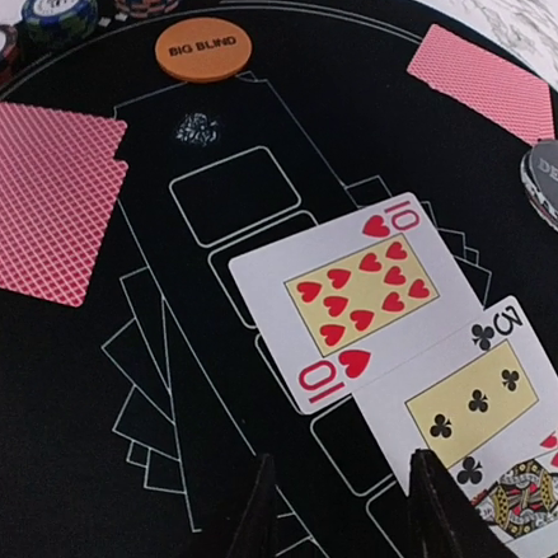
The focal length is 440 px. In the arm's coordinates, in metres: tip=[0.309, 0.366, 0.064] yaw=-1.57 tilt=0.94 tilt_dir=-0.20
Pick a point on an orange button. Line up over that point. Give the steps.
Orange button: at (201, 51)
Going straight down, the gripper lands at: (306, 467)
Gap right in the image ≈ -0.059 m
Gap up in the image ≈ 0.180 m
Image right, in the arm's axes = (cos(yaw), sin(yaw)) = (cos(-1.57), sin(-1.57)) = (0.001, -1.000)
Image up, in the arm's axes = (-sin(yaw), cos(yaw)) = (1.000, 0.001)
Move = gap right × image right + gap up × image up = -0.059 × (0.001, -1.000) + 0.180 × (1.000, 0.001) = (0.180, 0.059) m
New position = tip + move = (0.309, 0.366) + (0.180, 0.059) = (0.489, 0.425) m
Length of the move = √(0.180² + 0.059²) = 0.189 m
Already lined up (within 0.02 m)? 0.189 ≥ 0.02, so no
